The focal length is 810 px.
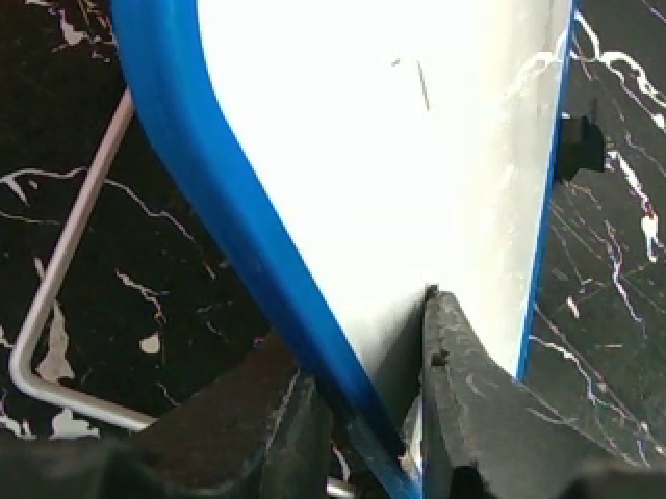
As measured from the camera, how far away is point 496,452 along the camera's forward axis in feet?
0.245

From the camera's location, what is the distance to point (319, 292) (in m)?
0.101

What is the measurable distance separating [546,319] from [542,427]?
228 millimetres

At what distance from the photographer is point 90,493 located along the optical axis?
0.033 m

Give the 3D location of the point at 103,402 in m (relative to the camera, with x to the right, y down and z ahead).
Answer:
(-0.061, 0.041, 0.223)

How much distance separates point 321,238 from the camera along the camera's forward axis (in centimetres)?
10.3

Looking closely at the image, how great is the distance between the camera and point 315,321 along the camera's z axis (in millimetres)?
99

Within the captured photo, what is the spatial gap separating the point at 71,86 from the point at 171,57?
0.186 metres

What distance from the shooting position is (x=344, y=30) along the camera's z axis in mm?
109

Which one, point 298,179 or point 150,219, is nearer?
point 298,179

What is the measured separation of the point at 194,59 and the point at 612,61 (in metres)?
0.327

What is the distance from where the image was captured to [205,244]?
0.812ft

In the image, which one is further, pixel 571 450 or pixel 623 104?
pixel 623 104

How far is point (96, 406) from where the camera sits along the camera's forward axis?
0.222 meters

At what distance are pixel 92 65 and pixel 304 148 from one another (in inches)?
6.63

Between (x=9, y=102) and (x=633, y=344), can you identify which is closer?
(x=9, y=102)

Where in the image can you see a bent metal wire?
(82, 211)

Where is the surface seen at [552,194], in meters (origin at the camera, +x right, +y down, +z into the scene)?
(0.088, -0.022, 0.320)
